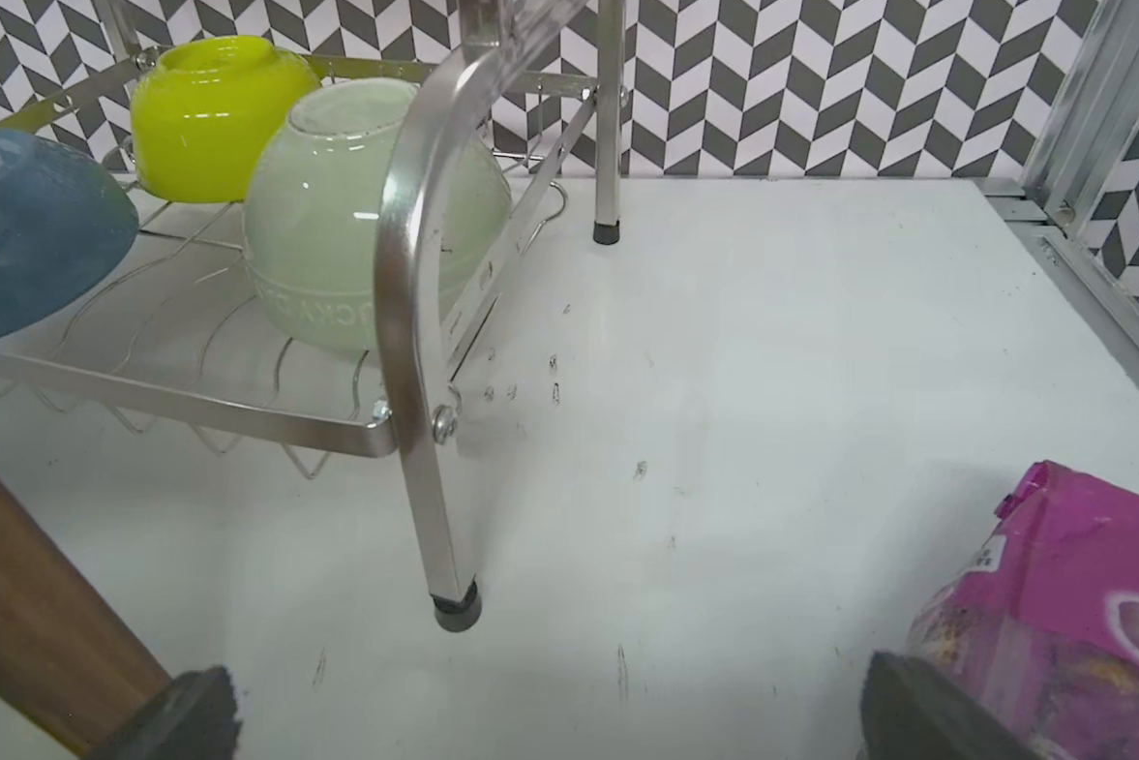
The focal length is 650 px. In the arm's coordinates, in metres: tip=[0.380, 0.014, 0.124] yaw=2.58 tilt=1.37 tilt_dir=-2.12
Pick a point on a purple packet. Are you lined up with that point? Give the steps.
Purple packet: pixel (1133, 664)
Spot straight below the gripper: below the picture
Offset right in the picture ~ 0.143 m
Offset up in the picture ~ 0.031 m
Picture right, in the arm's axes = (cos(yaw), sin(yaw)) = (cos(2.58), sin(2.58)) = (-0.846, 0.533)
Picture up, in the arm's axes = (-sin(yaw), cos(yaw)) = (-0.533, -0.846)
Move = offset right * picture right + offset up * picture up = 0.143 * (-0.846, 0.533) + 0.031 * (-0.533, -0.846) = (-0.138, 0.050) m
Target = tip + move = (0.380, 0.014) + (-0.138, 0.050) = (0.242, 0.064) m
Length of the move = sqrt((-0.138)**2 + 0.050**2) = 0.147 m
Lined up (within 0.02 m)? 0.147 >= 0.02, so no
